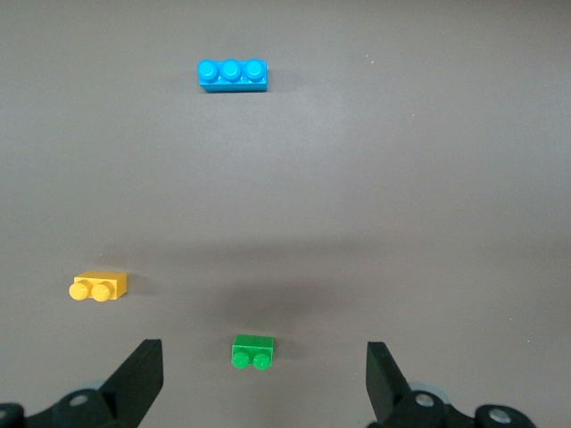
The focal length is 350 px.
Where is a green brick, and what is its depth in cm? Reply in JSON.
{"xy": [251, 349], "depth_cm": 53.0}
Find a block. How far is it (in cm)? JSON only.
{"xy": [230, 75], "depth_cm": 46.2}
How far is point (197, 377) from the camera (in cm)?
57.4
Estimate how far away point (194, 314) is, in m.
0.56
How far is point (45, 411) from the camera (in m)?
0.10
